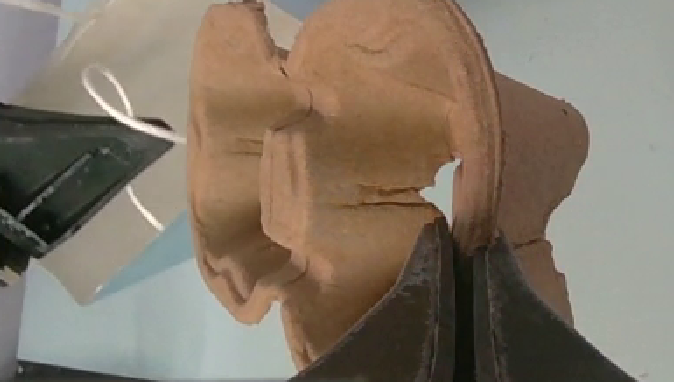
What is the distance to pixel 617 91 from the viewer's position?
516 millimetres

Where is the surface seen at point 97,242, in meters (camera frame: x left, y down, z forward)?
(0.131, 0.028, 0.454)

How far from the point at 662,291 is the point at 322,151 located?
1.311 feet

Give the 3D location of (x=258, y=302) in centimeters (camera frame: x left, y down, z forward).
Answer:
(1.7, 2.6, 18.2)

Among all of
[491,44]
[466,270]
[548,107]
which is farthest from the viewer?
[491,44]

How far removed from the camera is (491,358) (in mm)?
82

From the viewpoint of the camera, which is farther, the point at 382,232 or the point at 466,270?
the point at 382,232

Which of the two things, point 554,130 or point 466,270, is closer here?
point 466,270

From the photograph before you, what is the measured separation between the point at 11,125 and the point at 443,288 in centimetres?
33.3

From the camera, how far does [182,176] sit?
432 millimetres

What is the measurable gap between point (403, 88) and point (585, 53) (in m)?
0.427

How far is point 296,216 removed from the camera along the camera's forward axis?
16.0 cm

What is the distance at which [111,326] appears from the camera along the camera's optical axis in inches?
32.95

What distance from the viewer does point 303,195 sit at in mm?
158

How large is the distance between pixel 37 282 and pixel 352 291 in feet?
2.753

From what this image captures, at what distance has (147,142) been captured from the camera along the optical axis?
40.8cm

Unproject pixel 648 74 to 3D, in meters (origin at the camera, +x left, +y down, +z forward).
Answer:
(-0.219, -0.082, 0.502)

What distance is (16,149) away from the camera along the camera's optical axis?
0.390 m

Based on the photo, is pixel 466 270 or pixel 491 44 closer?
pixel 466 270

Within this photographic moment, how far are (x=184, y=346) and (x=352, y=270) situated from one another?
638mm

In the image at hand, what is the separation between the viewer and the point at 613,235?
1.664 feet

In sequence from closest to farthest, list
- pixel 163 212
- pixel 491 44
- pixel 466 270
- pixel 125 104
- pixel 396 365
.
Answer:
1. pixel 396 365
2. pixel 466 270
3. pixel 125 104
4. pixel 163 212
5. pixel 491 44

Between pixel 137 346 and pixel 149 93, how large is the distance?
1.493 feet
